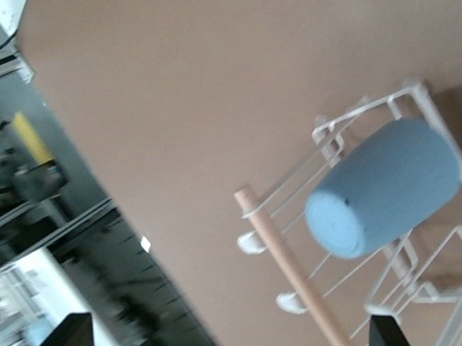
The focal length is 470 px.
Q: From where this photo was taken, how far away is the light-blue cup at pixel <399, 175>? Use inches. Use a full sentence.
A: The light-blue cup at pixel <399, 175> lies at roughly 12.5 inches from the camera.
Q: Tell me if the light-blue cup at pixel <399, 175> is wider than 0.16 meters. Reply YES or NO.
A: NO
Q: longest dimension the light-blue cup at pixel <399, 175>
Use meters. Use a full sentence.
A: In the real world, the longest dimension of the light-blue cup at pixel <399, 175> is about 0.119 meters.
